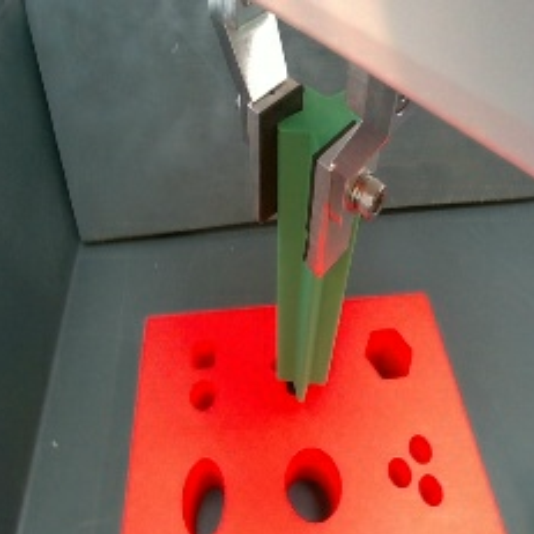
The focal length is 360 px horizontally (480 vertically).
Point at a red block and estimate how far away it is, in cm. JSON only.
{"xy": [389, 442], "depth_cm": 23.9}
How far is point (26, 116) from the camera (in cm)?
33.5
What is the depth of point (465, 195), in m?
0.412
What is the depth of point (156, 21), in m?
0.355
